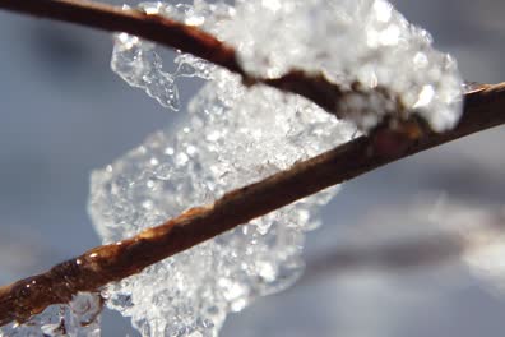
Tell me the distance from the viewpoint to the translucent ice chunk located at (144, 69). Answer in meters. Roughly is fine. 0.13 meters.
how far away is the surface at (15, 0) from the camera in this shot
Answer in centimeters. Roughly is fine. It's 10 centimeters away.
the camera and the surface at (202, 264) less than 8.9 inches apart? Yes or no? Yes
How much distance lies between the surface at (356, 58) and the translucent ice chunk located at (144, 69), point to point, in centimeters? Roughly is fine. The distance is about 3 centimeters.
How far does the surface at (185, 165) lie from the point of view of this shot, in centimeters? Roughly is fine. Estimated at 14 centimeters.
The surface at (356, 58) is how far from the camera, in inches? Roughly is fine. It's about 4 inches away.
